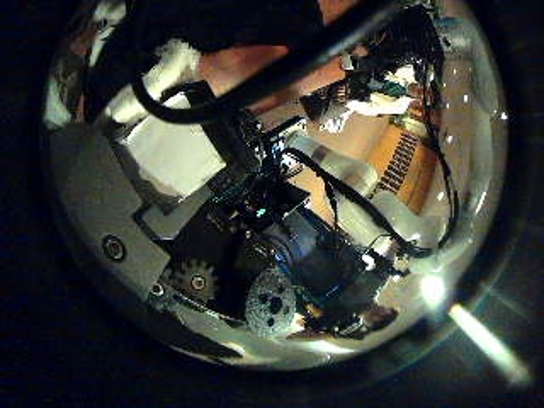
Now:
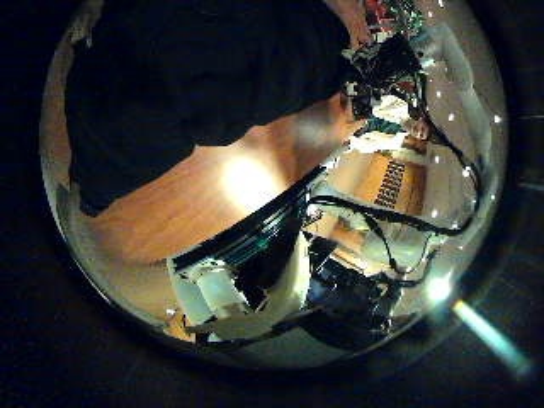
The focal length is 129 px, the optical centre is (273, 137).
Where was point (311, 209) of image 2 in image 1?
[285, 160]
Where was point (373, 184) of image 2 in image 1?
[384, 155]
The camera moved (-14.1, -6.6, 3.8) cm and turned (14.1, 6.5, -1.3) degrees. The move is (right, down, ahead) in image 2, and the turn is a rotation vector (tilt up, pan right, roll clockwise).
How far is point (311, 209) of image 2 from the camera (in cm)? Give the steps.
In image 1: (285, 160)
Lens distortion: too large to triangulate
Depth ≈ 43.8 cm
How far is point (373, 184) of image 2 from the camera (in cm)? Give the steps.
In image 1: (384, 155)
Lens distortion: too large to triangulate
Depth ≈ 403.9 cm
